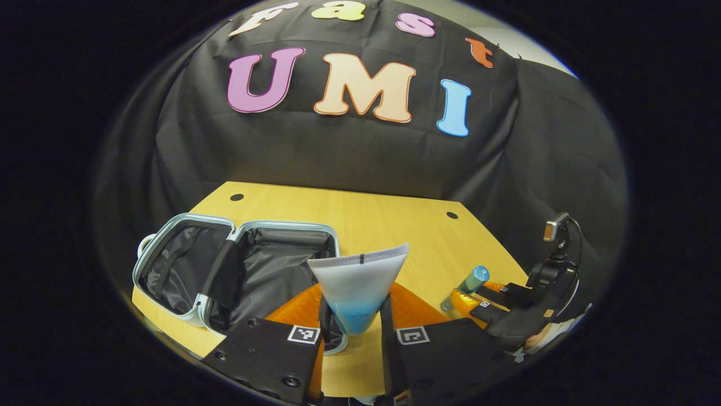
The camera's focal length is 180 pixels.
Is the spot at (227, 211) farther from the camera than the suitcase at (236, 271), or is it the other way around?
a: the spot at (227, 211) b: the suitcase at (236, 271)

a

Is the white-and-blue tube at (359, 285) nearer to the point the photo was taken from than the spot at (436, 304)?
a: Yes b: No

a

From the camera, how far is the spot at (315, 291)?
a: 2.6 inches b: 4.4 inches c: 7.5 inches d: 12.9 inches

b

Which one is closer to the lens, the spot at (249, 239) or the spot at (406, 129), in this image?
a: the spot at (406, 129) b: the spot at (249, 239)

b

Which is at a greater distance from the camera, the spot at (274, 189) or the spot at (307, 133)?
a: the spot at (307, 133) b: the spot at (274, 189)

b

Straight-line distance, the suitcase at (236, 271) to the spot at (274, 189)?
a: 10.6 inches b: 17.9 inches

b

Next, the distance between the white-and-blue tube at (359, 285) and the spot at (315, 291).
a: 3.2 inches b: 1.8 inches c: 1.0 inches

b

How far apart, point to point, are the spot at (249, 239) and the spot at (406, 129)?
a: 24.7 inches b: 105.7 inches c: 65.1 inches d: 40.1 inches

a

